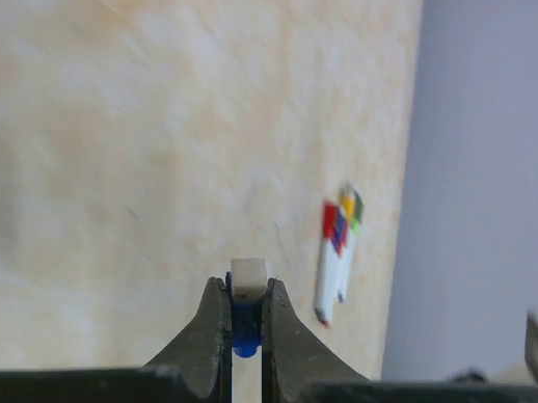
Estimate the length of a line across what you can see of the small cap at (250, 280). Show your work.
Physical span ≈ 1.0 cm
Edges: (232, 281), (267, 280)
Span in pixels = sqrt((267 - 232)^2 + (281 - 280)^2) = 35 px
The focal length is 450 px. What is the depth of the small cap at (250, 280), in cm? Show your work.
Distance from the camera = focal length * physical span / span in pixels = 450 * 1.0 / 35 = 12.9 cm
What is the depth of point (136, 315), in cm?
23.0
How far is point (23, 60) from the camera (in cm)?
16.3
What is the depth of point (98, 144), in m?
0.195
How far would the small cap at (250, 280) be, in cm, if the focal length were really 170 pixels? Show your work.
Distance from the camera = focal length * physical span / span in pixels = 170 * 1.0 / 35 = 4.9 cm
